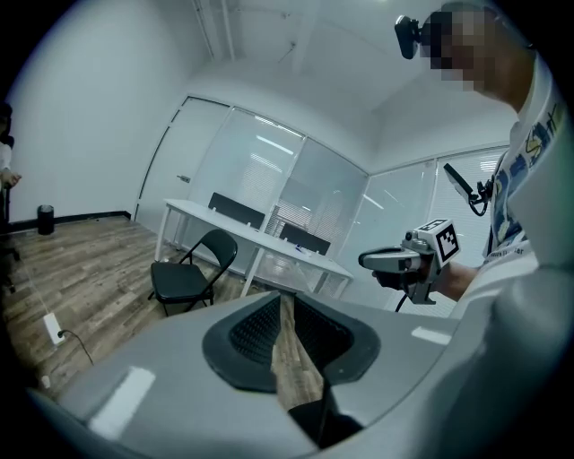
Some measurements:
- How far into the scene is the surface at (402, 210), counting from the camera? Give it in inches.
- Depth: 49 in.
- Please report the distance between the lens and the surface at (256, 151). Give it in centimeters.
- Estimated at 176 cm.
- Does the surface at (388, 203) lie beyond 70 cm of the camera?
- Yes.
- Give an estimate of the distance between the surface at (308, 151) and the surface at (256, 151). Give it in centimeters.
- I get 77 cm.
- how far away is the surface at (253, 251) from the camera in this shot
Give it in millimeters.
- Depth: 1955 mm.
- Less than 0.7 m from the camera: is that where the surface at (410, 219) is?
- No.
